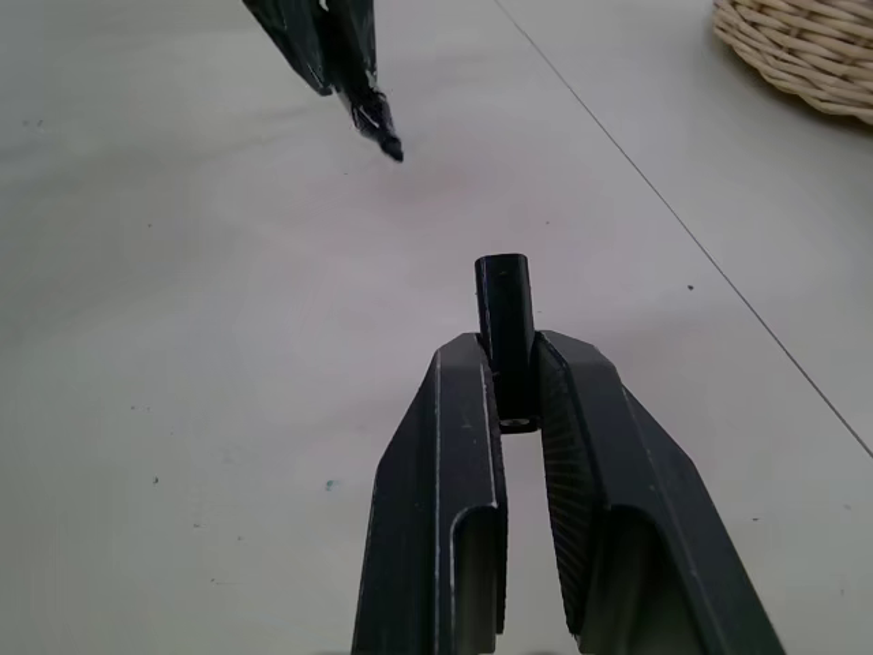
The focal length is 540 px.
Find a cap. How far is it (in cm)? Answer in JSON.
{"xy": [506, 307], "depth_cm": 10.0}
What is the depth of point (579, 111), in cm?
34.0
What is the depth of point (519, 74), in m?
0.358
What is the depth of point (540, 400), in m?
0.090
